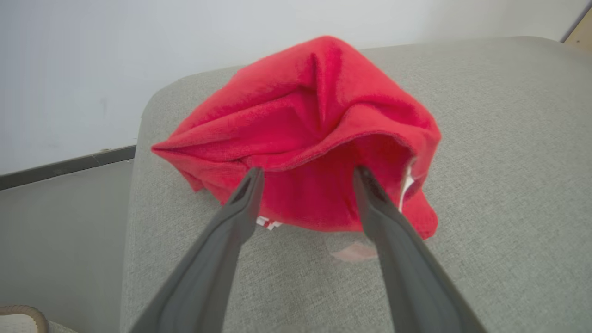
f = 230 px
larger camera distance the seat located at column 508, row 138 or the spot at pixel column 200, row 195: seat located at column 508, row 138
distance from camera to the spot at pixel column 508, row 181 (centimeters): 21.3
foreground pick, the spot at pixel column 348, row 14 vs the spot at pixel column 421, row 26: spot at pixel column 348, row 14
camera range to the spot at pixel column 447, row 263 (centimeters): 16.7
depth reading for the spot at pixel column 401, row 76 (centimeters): 32.7
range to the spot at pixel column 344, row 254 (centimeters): 16.9
